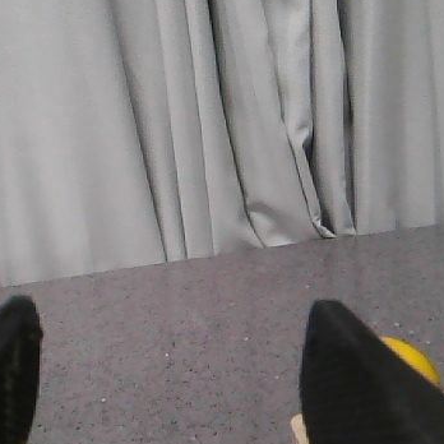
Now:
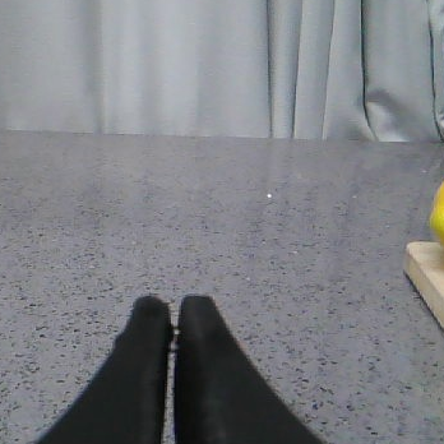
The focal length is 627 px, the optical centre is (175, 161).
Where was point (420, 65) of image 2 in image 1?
[289, 177]
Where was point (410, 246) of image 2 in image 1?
[293, 422]
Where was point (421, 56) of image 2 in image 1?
[288, 169]
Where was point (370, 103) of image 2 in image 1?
[252, 213]
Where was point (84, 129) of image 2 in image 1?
out of view
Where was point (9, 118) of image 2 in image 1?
out of view
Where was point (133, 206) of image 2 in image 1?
hidden
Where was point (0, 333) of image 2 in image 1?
out of view
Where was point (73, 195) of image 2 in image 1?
out of view
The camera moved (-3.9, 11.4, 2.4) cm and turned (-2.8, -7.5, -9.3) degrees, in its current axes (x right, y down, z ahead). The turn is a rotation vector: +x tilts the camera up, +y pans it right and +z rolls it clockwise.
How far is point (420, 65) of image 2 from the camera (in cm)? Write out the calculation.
In image 1: (289, 177)
Lens distortion: small
Without the rotation = (289, 177) rotated by (2.8, 7.5, 9.3) degrees = (374, 172)
Shift in y = 172 - 65 = 107 px
Pixels from centre = 172 - 161 = 11 px
Depth = (focal length * move down - pixels from centre * move ahead) / shift = (627 * 11.4 - 11 * 2.4) / 107 = (7147.8 - 26.4) / 107 = 7121.4 / 107 = 66.6 cm
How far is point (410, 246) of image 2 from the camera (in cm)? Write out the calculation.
In image 1: (293, 422)
Lens distortion: small
Without the rotation = (293, 422) rotated by (2.8, 7.5, 9.3) degrees = (335, 416)
Shift in y = 416 - 246 = 170 px
Pixels from centre = 416 - 161 = 255 px
Depth = (focal length * move down - pixels from centre * move ahead) / shift = (627 * 11.4 - 255 * 2.4) / 170 = (7147.8 - 612) / 170 = 6535.8 / 170 = 38.4 cm
